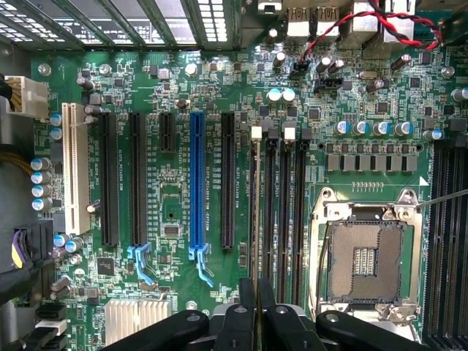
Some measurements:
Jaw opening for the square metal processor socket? 0.049 m
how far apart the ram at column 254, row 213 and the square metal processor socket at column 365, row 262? 0.086 m
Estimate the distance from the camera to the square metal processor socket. 0.201 m
